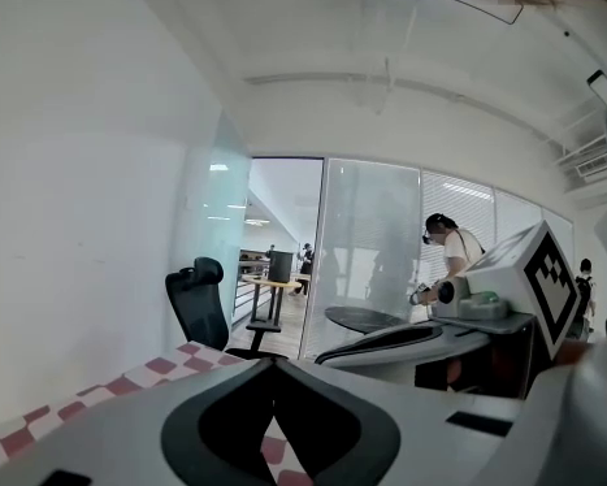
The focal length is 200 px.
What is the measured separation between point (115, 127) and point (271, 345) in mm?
2562

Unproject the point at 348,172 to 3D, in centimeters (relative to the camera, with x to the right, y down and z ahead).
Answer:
(49.9, -76.6, 210.4)

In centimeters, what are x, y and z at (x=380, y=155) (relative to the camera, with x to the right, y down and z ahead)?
(84.1, -95.1, 204.9)

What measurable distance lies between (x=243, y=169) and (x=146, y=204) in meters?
1.31

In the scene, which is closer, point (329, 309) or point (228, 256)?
point (329, 309)

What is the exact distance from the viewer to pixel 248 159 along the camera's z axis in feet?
7.05

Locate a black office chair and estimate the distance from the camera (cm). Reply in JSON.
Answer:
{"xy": [200, 306], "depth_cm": 96.2}

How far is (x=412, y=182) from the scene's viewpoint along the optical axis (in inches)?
80.13

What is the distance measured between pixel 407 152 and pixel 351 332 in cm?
203.5

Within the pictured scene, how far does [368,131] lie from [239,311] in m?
3.06

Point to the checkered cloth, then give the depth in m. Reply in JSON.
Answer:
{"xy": [115, 391], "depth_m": 0.241}

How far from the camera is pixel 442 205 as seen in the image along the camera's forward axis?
6.541ft

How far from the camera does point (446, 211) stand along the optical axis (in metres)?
1.98

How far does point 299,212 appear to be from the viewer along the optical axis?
9.307 feet

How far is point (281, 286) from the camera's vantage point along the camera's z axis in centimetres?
270.6

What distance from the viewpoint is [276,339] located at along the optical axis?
8.040 feet

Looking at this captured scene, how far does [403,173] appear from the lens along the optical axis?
6.723 ft

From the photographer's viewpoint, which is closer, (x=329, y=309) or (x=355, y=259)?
(x=329, y=309)

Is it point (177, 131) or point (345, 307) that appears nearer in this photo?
point (177, 131)
